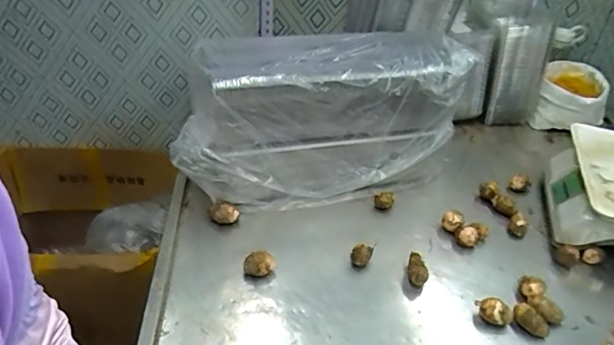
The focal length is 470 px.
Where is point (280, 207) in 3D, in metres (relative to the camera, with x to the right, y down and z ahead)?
(-0.049, 0.065, 0.873)

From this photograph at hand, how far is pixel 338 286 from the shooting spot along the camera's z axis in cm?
74.6

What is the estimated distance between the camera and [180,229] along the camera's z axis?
81.6 cm

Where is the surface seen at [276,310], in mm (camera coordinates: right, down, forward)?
(-45, 207, 702)

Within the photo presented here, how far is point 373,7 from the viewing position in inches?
40.28

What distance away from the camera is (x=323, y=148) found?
32.51 inches

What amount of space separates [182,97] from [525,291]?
40.73 inches

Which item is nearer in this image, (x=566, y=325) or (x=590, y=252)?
(x=566, y=325)

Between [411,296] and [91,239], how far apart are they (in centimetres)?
95.3

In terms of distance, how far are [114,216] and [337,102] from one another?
0.854m

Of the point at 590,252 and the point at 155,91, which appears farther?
the point at 155,91

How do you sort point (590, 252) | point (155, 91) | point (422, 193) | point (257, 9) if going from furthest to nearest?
1. point (155, 91)
2. point (257, 9)
3. point (422, 193)
4. point (590, 252)

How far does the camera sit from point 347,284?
0.747 metres

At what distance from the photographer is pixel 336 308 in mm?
710

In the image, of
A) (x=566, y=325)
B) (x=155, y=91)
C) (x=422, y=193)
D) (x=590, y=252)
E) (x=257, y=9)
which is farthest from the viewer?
(x=155, y=91)

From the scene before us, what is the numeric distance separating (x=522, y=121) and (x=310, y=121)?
2.014 ft

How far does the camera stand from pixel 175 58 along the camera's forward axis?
4.217 feet

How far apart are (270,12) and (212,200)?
0.579 meters

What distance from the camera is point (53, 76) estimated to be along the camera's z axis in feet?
4.222

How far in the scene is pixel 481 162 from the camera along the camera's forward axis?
101.7cm

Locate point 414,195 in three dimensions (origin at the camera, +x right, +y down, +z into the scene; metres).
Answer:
(0.215, 0.045, 0.931)

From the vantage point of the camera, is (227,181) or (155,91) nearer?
(227,181)

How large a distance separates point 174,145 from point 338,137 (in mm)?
282
